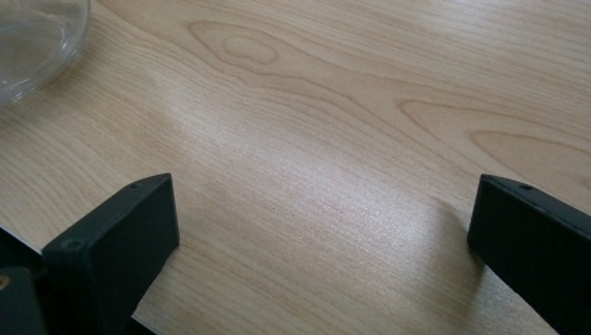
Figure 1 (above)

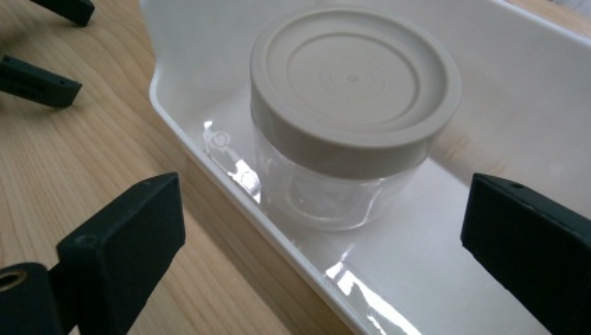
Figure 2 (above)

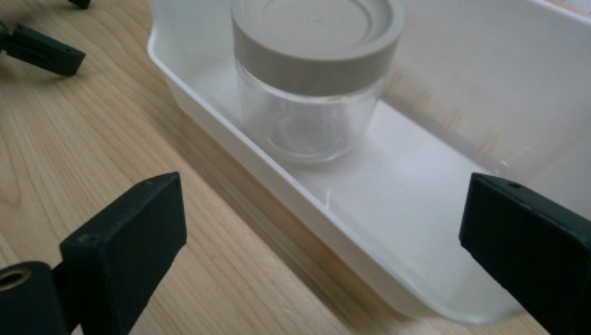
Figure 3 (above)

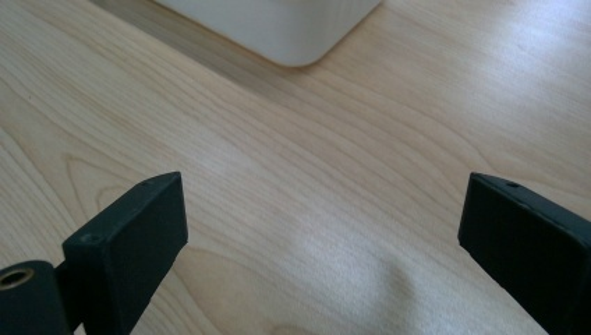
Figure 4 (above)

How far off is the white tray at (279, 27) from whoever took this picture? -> About 151 millimeters.
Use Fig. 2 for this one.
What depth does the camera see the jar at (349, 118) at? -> That's 107 millimeters.
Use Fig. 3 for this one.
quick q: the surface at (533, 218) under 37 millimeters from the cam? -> nope
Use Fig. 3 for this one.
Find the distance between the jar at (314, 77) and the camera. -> The camera is 122 millimeters from the jar at (314, 77).
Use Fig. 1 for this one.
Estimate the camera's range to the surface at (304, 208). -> It's roughly 102 millimeters from the lens.
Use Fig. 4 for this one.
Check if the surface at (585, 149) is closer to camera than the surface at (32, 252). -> nope
